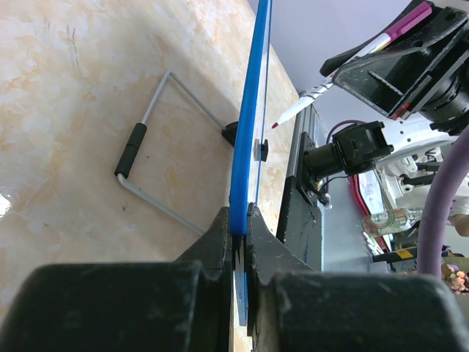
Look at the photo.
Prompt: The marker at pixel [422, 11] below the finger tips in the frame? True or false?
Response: False.

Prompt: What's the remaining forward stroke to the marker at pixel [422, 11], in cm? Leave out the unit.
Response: 18.6

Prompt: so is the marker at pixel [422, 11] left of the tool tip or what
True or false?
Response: False.

